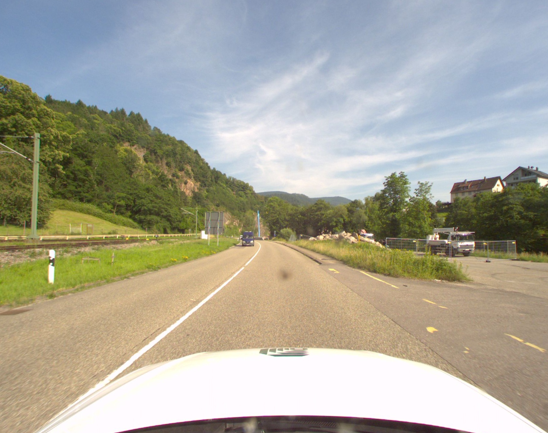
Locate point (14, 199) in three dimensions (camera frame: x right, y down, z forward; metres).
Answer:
(-36.04, -2.17, 41.91)

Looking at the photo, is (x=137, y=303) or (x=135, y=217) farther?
(x=135, y=217)

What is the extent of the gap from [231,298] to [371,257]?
882 centimetres

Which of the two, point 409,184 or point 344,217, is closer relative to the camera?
point 409,184

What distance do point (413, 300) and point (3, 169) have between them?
177 feet

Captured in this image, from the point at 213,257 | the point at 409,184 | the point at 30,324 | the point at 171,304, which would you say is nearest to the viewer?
the point at 30,324

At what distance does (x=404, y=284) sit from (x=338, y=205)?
64608 mm

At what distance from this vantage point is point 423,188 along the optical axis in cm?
4896

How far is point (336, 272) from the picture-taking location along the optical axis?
41.5ft

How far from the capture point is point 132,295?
823cm

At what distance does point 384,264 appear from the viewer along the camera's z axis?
12757 mm

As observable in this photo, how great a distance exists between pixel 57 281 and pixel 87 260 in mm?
5860

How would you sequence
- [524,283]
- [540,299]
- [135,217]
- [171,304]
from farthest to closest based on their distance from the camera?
[135,217], [524,283], [540,299], [171,304]

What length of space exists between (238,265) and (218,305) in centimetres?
976

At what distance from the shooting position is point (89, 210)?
74.3 metres

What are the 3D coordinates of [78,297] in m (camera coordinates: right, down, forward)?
(-5.20, 2.15, 7.84)

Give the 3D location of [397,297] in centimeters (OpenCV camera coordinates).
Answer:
(318, 207, 742)

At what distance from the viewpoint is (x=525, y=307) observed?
22.8 feet

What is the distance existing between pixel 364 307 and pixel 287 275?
5726 millimetres

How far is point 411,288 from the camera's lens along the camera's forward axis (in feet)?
30.2

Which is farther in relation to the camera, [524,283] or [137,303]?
[524,283]

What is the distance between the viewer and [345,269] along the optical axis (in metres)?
13.6

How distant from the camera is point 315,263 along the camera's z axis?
651 inches
